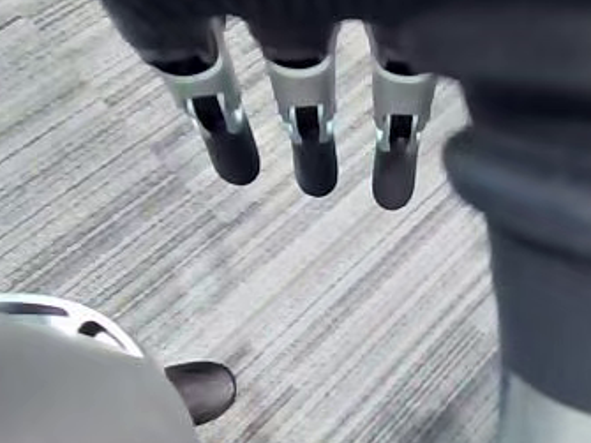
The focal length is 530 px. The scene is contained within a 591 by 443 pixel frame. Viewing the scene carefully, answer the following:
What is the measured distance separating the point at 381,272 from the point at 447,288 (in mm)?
85

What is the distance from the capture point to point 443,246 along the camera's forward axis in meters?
0.649

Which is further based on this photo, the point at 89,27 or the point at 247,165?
the point at 89,27

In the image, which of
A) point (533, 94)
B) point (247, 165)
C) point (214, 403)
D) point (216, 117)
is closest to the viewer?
point (533, 94)

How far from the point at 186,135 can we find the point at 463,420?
0.458 m

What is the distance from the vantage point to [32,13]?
0.679 meters

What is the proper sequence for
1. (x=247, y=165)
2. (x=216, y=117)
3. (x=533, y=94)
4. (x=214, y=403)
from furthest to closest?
(x=214, y=403)
(x=247, y=165)
(x=216, y=117)
(x=533, y=94)

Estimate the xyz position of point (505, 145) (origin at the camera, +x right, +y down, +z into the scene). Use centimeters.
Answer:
(2.1, -0.8, 5.3)

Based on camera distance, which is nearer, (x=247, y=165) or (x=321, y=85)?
(x=321, y=85)

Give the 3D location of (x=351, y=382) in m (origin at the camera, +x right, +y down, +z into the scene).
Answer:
(0.061, 0.179, 0.574)

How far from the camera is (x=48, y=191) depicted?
2.000 feet

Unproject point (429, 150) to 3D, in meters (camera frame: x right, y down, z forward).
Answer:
(0.173, -0.091, 0.693)

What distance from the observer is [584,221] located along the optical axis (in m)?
0.049

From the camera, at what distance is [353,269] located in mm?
623

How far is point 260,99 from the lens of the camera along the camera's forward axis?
683 millimetres

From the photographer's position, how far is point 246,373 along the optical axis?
0.564 meters

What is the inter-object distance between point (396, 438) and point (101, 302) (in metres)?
0.345

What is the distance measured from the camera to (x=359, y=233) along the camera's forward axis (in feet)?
2.099

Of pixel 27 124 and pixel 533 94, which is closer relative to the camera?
pixel 533 94

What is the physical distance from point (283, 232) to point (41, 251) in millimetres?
245

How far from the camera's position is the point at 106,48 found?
0.676 meters

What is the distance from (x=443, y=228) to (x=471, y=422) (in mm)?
242

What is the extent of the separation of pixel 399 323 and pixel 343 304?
71 millimetres
